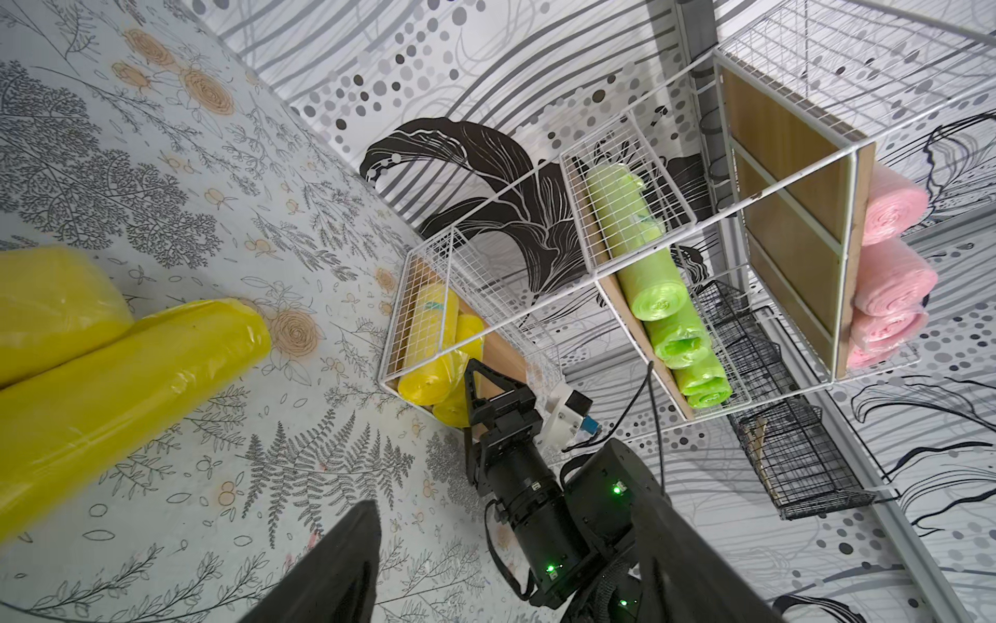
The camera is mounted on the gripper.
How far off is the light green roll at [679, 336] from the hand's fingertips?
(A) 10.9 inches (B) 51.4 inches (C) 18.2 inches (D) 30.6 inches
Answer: A
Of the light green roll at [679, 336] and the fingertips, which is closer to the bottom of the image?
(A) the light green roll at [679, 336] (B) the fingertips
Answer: B
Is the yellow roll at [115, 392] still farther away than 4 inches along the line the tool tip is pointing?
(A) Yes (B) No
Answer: B
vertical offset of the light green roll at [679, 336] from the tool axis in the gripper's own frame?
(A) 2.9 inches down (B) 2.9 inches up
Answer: A
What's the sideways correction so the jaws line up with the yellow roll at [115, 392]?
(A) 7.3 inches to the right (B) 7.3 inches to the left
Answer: B
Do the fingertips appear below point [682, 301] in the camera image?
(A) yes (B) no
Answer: A
